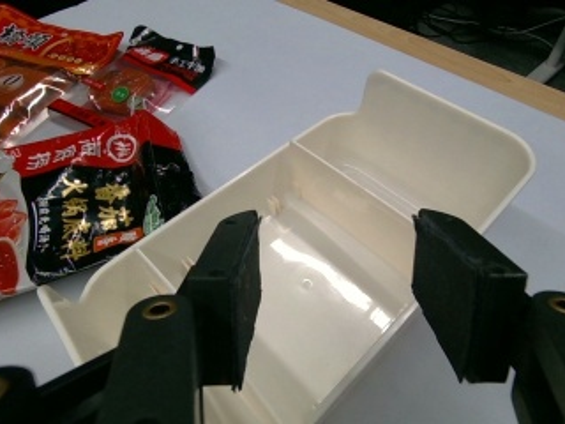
Tell me the distance between the surface at x=152, y=262 and the surface at x=558, y=285.
(A) 10.4 inches (B) 20.5 inches
A

What's the z-distance of the surface at x=519, y=361 from the camera?
(A) 2.6 inches (B) 9.1 inches (C) 4.9 inches
A

What's the camera's distance to the surface at x=558, y=285?
(A) 9.7 inches (B) 3.3 inches (C) 5.7 inches
A

how far away is the surface at x=519, y=361 from the surface at x=311, y=281
(A) 13.6 inches (B) 7.7 inches
B

